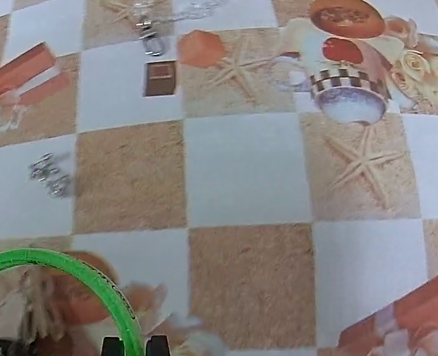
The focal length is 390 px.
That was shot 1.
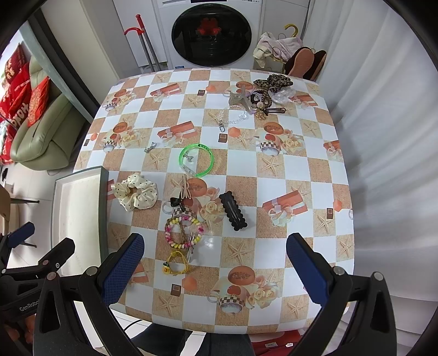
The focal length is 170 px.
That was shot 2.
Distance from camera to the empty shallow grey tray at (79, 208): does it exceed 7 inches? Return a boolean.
True

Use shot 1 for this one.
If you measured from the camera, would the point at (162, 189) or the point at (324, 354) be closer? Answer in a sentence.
The point at (324, 354) is closer.

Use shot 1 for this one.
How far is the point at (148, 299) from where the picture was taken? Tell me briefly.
Approximately 7.7 inches.

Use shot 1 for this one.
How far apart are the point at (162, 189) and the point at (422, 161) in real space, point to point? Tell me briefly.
~6.1 inches

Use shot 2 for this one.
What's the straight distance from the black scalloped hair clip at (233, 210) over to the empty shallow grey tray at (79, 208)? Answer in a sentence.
That's roughly 15.7 inches.

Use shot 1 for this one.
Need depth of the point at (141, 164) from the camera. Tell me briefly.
About 8.7 inches.

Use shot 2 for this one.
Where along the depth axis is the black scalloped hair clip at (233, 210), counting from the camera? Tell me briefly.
About 12.9 inches.

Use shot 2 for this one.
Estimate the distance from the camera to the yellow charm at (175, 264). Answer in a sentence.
The camera is 12.1 inches from the yellow charm at (175, 264).

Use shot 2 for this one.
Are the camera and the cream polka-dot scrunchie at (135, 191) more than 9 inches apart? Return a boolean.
True

